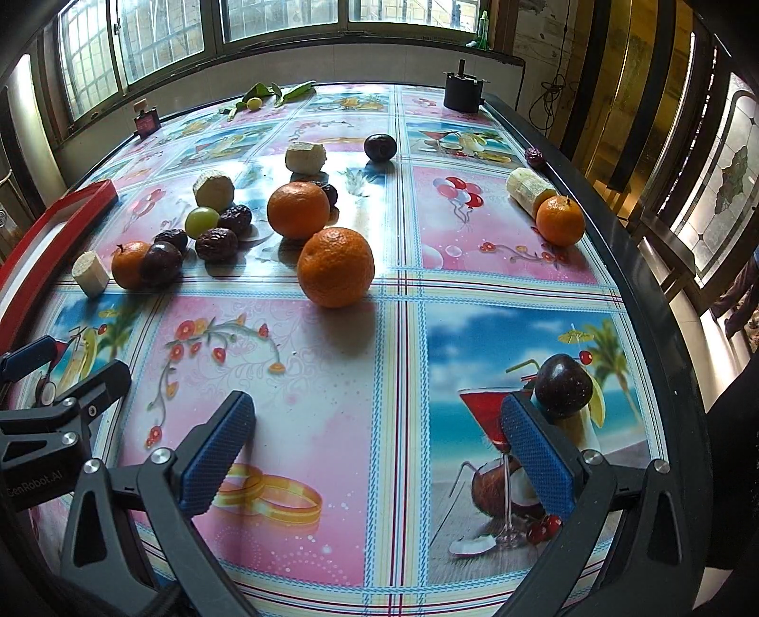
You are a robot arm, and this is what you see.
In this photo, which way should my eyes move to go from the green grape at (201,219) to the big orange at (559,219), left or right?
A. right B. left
A. right

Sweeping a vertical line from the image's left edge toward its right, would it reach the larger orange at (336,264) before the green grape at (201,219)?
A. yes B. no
B. no

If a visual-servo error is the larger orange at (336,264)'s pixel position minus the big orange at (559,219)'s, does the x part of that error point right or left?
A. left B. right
A. left

